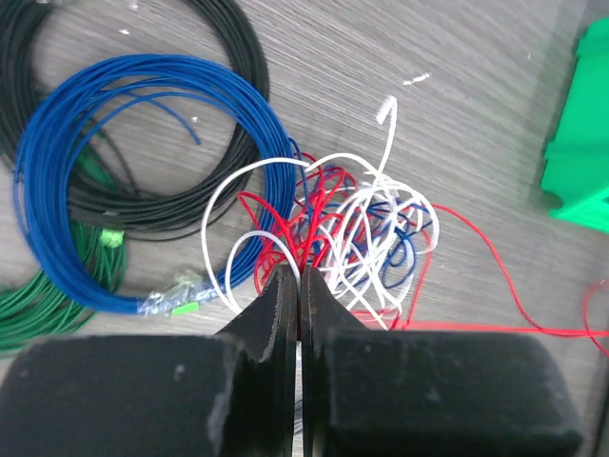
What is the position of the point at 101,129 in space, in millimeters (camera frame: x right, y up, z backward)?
(-110, 54, -199)

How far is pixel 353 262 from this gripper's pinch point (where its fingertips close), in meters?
0.090

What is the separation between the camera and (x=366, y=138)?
0.259m

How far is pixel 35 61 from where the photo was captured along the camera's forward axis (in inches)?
7.23

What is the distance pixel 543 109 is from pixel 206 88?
285mm

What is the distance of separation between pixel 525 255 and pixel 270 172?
257 millimetres

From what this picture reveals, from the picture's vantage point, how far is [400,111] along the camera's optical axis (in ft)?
0.873

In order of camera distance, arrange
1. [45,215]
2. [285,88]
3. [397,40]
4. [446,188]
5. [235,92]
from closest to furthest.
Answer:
[45,215] → [235,92] → [285,88] → [397,40] → [446,188]

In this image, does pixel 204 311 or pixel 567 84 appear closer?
pixel 204 311

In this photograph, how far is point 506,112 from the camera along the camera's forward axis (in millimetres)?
302

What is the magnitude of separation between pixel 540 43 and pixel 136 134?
320mm

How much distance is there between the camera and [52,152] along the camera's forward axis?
6.95 inches

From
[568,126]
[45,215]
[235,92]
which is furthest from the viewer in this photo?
[568,126]

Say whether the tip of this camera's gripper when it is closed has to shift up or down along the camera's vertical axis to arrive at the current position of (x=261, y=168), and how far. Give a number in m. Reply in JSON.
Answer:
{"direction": "up", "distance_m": 0.057}

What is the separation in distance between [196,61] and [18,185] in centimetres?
10.8

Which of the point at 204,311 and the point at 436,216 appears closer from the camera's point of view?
the point at 204,311

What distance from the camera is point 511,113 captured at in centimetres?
30.4

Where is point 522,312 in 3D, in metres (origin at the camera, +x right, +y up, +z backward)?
(0.206, -0.078, -0.351)

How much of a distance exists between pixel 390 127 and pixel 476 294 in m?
0.167

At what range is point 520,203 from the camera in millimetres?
325

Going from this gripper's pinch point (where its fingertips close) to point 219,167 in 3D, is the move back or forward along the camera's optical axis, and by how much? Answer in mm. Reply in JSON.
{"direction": "forward", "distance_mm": 72}

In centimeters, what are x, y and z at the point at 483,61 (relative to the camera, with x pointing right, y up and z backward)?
(13.8, 13.0, -28.5)

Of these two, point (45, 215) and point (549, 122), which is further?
point (549, 122)

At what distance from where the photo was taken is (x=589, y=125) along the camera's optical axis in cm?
29.6

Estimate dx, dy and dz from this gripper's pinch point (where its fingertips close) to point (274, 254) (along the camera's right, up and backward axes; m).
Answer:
(-0.016, 0.003, -0.088)

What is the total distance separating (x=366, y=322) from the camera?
0.932 ft

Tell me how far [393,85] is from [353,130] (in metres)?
0.045
